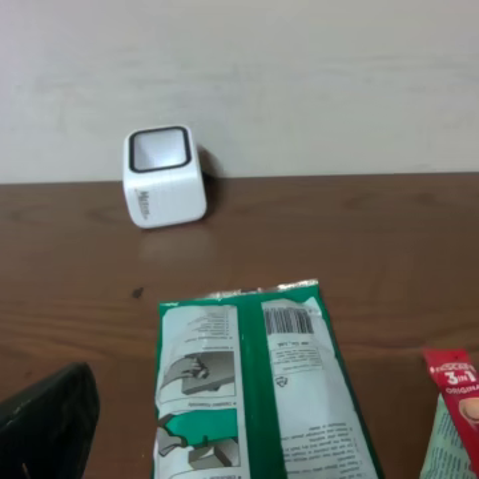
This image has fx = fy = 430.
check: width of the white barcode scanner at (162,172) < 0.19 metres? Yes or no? Yes.
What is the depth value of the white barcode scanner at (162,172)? 0.491 metres or so.
